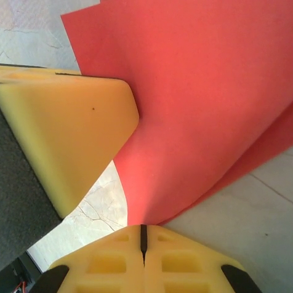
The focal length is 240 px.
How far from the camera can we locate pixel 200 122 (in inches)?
2.60

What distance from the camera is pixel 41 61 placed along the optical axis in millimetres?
124

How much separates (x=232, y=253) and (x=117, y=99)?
2.25 inches

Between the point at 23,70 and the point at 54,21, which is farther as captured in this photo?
the point at 54,21

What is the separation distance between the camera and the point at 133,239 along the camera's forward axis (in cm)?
7.7

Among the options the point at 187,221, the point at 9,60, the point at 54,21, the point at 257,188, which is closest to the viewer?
the point at 257,188

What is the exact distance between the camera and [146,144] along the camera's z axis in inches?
3.28

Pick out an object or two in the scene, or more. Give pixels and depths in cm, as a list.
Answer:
- paper (223, 103): 6.0 cm

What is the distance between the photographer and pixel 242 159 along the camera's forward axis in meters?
0.061

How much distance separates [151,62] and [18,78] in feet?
0.118

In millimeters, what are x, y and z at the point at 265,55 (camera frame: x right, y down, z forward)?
(25, -19, 50)

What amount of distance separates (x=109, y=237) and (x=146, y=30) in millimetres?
64

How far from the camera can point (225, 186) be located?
0.221ft

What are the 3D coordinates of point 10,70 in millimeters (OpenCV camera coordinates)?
(-38, -21, 67)

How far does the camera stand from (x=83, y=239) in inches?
5.99

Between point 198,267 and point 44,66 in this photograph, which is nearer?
point 198,267

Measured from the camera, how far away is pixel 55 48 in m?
0.110
